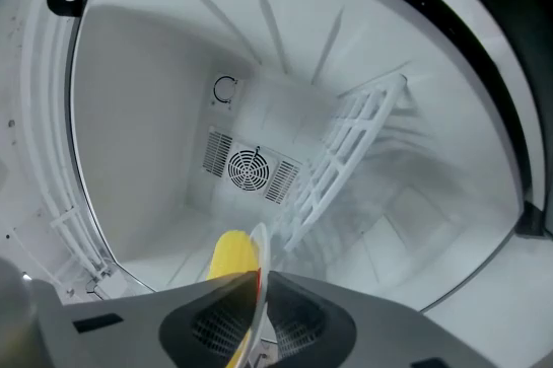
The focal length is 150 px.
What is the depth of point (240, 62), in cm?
18.9
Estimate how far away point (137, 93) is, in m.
0.13
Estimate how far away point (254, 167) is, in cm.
28.5
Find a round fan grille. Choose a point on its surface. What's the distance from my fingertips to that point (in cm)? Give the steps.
Where the fingertips would meet: at (251, 267), depth ~ 10.7 cm
Round fan grille: at (249, 171), depth ~ 29.0 cm
Forward = object depth - fingertip depth = 29.0 - 10.7 = 18.3 cm
Right of the fingertips ~ -1.6 cm
Down from the fingertips ~ -9.9 cm
Total distance = sqrt(forward**2 + right**2 + down**2) = sqrt(18.3**2 + (-1.6)**2 + (-9.9)**2) = 20.9 cm
